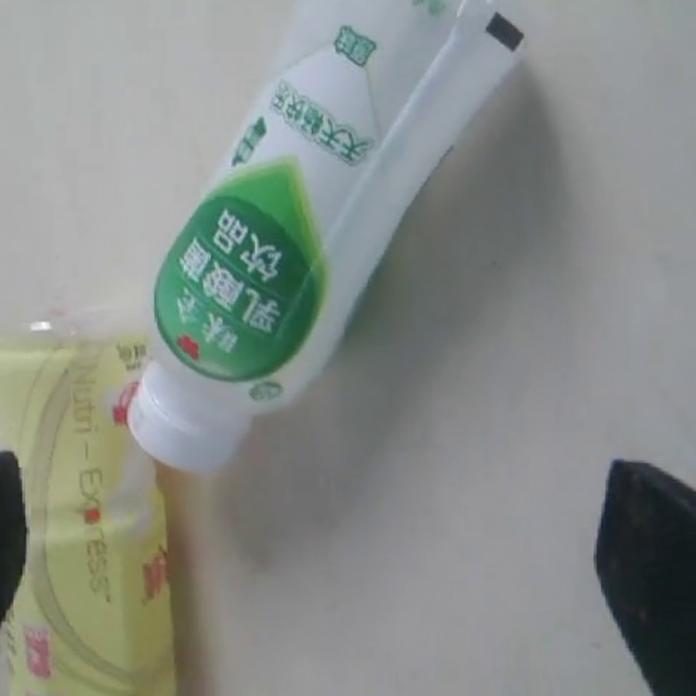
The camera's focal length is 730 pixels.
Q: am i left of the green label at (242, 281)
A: No.
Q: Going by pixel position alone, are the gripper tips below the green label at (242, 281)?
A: Yes.
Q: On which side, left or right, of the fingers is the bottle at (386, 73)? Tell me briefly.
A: For the bottle at (386, 73), it's right.
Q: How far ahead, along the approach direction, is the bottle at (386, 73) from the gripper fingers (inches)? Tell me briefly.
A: Around 3.6 inches forward.
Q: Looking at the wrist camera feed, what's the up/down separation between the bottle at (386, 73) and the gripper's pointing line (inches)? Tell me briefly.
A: That's 2.5 inches up, gripper frame.
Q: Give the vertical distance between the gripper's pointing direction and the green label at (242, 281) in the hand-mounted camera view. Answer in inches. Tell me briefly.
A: Estimate: 0.3 inches up.
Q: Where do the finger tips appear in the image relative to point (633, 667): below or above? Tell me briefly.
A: The finger tips appear above point (633, 667) in the image.
